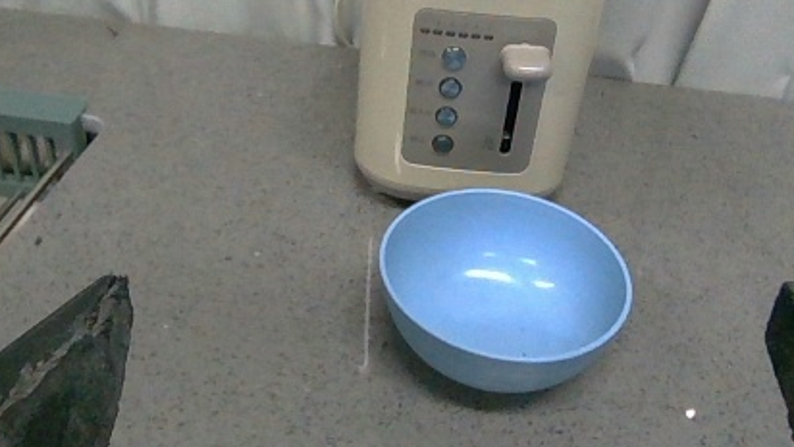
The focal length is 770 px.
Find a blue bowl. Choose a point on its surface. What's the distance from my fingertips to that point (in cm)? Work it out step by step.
Where the fingertips would meet: pixel (449, 303), depth ≈ 10.2 cm
Blue bowl: pixel (507, 288), depth ≈ 46.7 cm
Forward = object depth − fingertip depth = 46.7 − 10.2 = 36.5 cm
Right of the fingertips ≈ 7.2 cm
Down from the fingertips ≈ 5.7 cm
Straight-line distance = √(forward² + right² + down²) = √(36.5² + 7.2² + 5.7²) = 37.6 cm
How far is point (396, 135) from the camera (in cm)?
50.3
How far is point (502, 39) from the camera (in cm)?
45.5
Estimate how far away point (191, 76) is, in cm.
69.4
